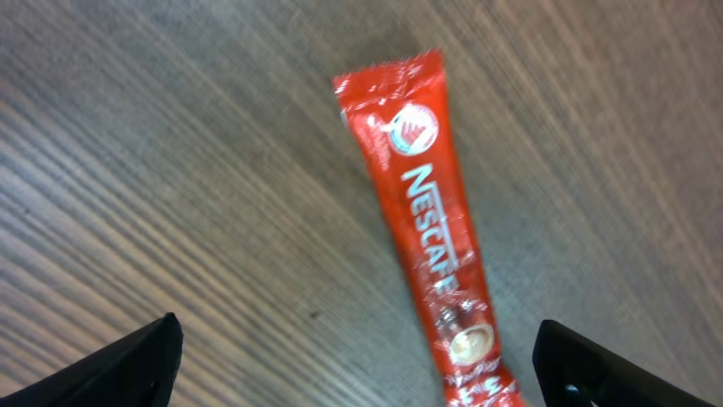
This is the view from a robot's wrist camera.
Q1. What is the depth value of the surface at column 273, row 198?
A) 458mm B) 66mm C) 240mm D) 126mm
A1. D

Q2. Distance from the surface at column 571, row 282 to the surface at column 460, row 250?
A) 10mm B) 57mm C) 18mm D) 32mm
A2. B

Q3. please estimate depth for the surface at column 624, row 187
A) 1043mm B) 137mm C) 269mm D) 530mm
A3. B

